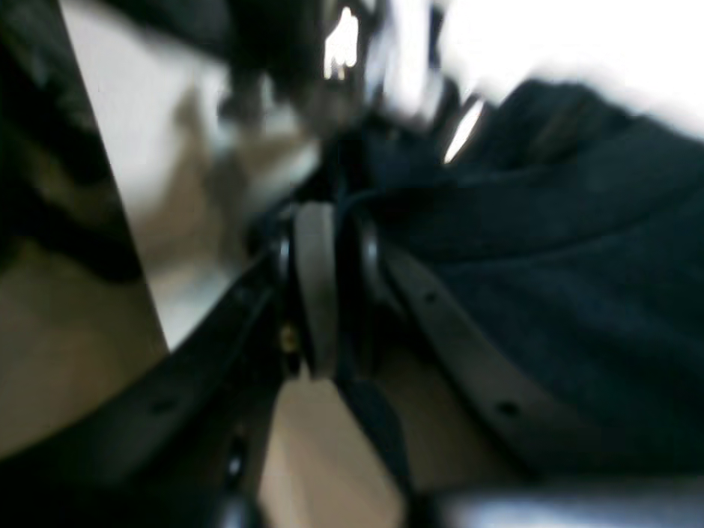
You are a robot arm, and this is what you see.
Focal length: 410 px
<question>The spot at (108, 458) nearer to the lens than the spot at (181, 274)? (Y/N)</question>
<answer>Y</answer>
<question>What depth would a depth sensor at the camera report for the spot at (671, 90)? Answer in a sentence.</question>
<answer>The distance between the lens and the spot at (671, 90) is 0.195 m.</answer>
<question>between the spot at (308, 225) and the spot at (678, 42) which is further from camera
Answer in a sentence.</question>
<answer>Between the spot at (308, 225) and the spot at (678, 42), the object deeper in the scene is the spot at (678, 42).</answer>
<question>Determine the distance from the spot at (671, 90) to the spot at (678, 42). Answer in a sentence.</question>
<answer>The distance of the spot at (671, 90) from the spot at (678, 42) is about 0.030 m.</answer>
